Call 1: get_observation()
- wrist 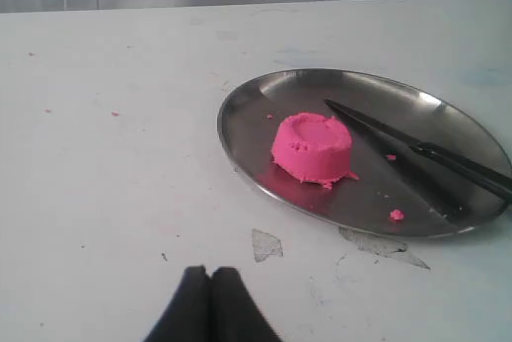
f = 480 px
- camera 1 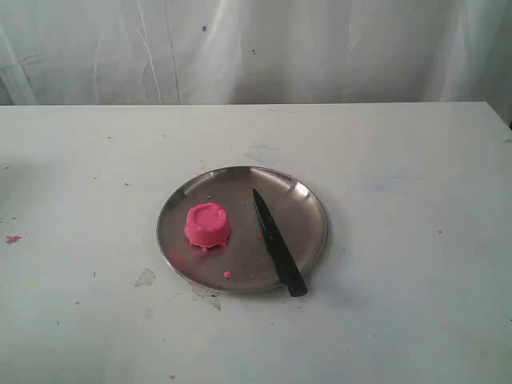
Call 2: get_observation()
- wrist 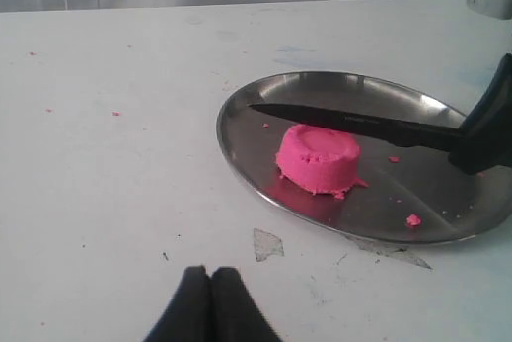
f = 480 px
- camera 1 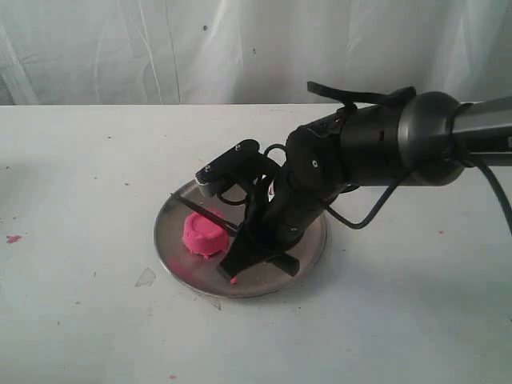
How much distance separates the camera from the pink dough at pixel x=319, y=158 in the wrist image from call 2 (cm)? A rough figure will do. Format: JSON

{"estimate_cm": 38}

